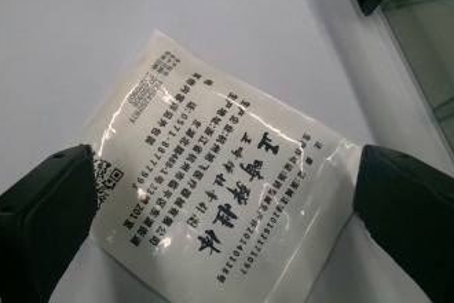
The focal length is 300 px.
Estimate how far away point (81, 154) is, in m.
0.080
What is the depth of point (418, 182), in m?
0.063
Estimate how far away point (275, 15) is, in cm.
12.5
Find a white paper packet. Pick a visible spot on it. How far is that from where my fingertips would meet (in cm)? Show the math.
Where the fingertips would meet: at (221, 155), depth ≈ 11.2 cm
White paper packet: at (224, 174), depth ≈ 10.4 cm
Forward = object depth − fingertip depth = 10.4 − 11.2 = -0.8 cm
Right of the fingertips ≈ 0.1 cm
Down from the fingertips ≈ 0.6 cm
Distance = √(forward² + right² + down²) = √((-0.8)² + 0.1² + 0.6²) = 1.0 cm
